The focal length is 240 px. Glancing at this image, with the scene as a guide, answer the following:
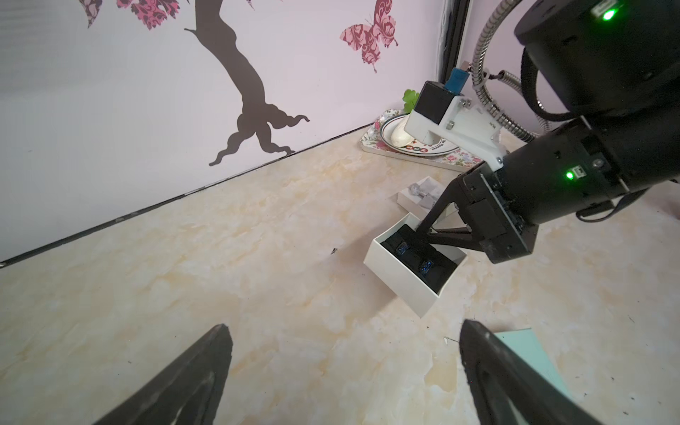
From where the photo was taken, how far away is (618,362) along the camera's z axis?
243mm

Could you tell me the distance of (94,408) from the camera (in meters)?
0.25

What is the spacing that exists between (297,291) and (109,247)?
345 millimetres

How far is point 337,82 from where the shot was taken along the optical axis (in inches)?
22.95

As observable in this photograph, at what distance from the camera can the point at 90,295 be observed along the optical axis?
33.9cm

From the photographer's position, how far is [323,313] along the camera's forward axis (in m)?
0.30

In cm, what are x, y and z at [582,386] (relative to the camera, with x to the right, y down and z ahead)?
(23.4, 16.8, 23.2)

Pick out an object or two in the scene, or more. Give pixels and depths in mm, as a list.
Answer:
- bowed lid (423, 189): 418 mm
- open white box (405, 287): 220 mm

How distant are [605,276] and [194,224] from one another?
622 mm

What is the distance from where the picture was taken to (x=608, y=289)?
0.30 metres

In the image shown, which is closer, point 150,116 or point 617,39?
point 617,39

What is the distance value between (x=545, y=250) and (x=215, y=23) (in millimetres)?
625

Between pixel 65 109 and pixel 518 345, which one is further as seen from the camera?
pixel 65 109

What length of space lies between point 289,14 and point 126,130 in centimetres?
35.9

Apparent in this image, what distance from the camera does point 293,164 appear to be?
21.53 inches

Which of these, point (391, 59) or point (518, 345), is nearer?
point (518, 345)

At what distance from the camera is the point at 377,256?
0.23 metres

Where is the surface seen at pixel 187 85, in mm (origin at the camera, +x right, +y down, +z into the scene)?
(-283, -199, 431)
